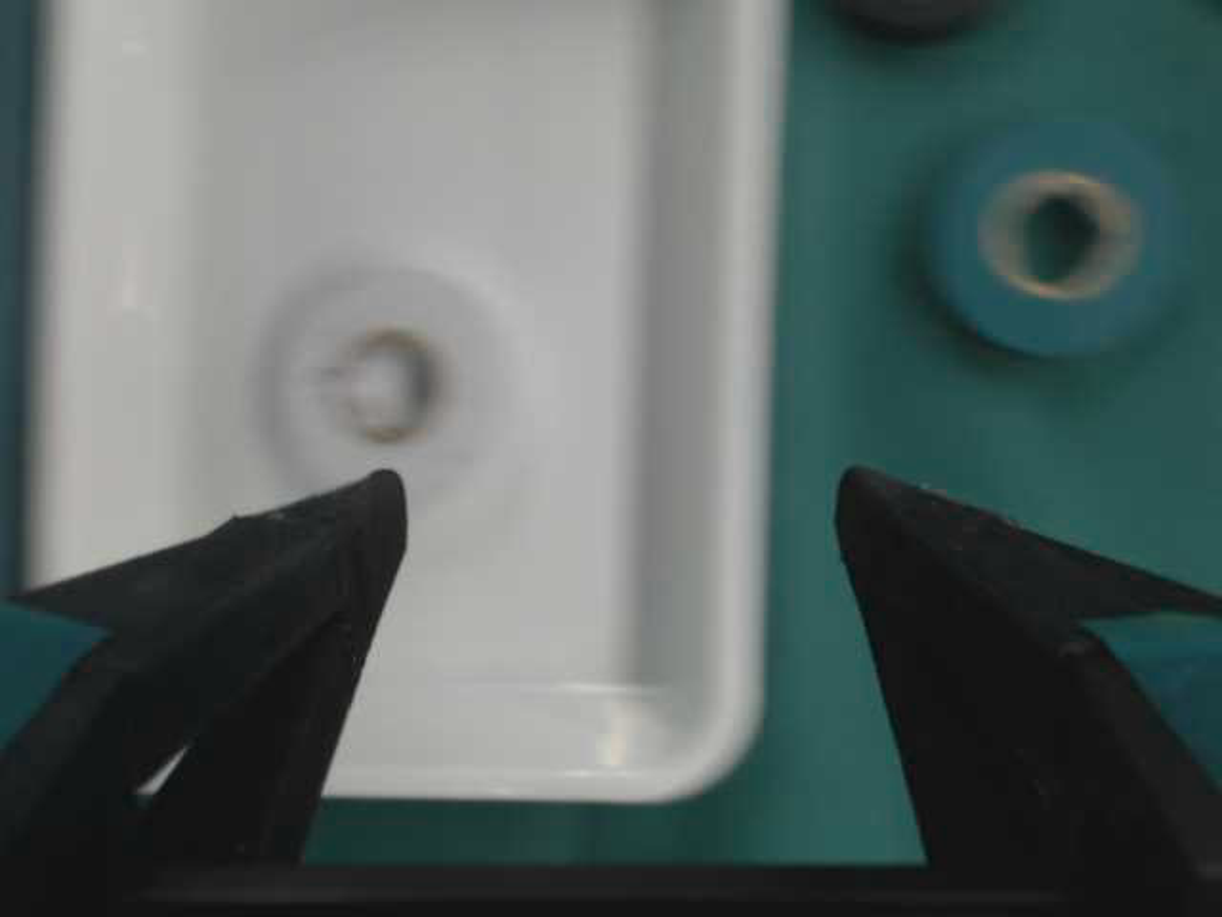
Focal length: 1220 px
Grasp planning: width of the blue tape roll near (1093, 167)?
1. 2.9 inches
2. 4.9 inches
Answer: 1.
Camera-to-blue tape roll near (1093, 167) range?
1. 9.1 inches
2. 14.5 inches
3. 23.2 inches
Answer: 2.
